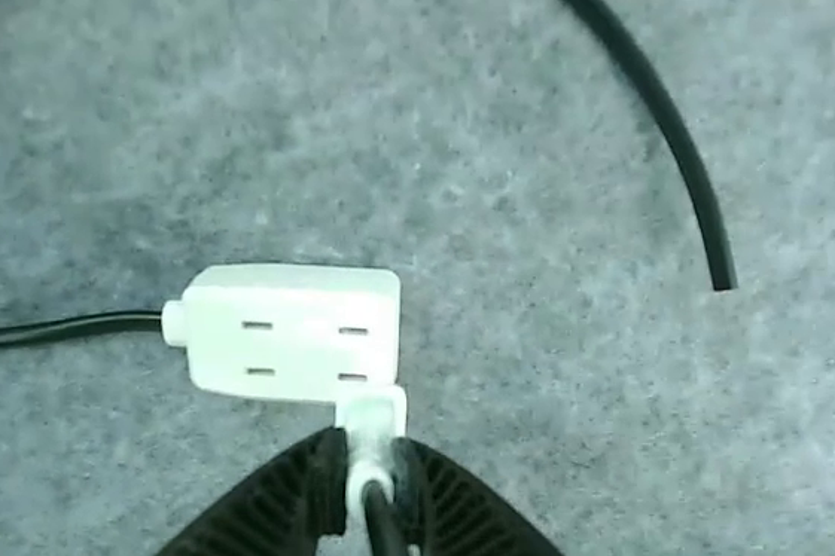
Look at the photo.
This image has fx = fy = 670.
**how wide the white outlet socket is?**
3.1 centimeters

**How long is the white outlet socket please?**
5.5 centimeters

**The white outlet socket — depth?**
15.1 centimeters

**I want to know how far the two-prong plug is from the camera.**
14.3 centimeters

